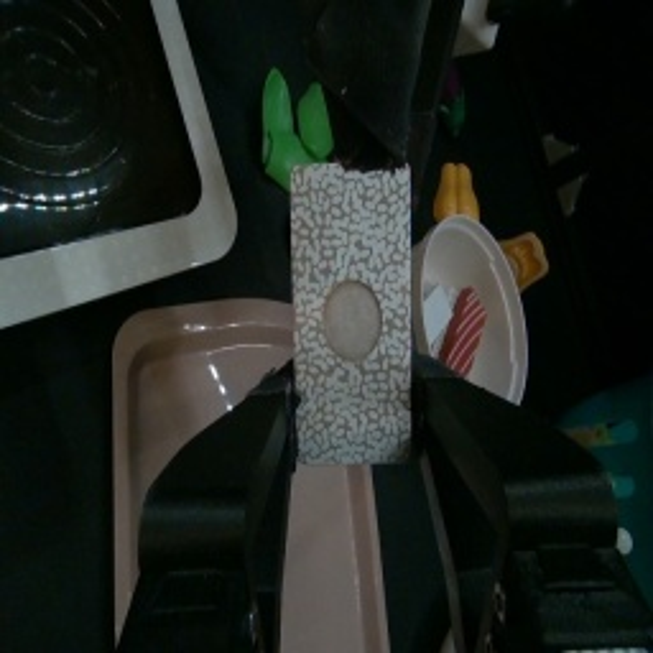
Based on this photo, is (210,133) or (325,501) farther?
(325,501)

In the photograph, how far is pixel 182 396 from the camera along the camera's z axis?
0.217m

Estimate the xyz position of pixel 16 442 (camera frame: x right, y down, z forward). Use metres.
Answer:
(-0.136, 0.039, 0.173)

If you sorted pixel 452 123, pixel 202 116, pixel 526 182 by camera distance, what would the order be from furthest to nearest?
pixel 526 182
pixel 452 123
pixel 202 116

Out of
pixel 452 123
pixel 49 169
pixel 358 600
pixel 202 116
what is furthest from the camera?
pixel 452 123

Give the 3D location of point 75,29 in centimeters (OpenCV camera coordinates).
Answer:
(-12.0, -10.5, 18.7)

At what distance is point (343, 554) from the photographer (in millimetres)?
252

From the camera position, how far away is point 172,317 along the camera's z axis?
0.211m

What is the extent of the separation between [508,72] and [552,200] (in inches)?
5.75

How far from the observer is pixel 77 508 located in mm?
180

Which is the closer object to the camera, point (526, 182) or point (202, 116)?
point (202, 116)

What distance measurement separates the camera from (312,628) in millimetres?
232

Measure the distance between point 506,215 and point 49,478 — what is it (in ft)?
1.528

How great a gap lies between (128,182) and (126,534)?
0.401 ft

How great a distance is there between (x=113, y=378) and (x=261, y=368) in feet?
0.276

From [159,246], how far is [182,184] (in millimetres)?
29

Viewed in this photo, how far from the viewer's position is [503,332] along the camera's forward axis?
1.078 ft

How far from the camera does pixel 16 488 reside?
17.0 cm

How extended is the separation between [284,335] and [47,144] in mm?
139

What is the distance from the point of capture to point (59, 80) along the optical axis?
180 millimetres

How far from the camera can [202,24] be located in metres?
0.272

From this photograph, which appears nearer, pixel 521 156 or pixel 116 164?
pixel 116 164

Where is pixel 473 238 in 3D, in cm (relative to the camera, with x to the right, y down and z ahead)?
(11.3, -5.1, 31.4)
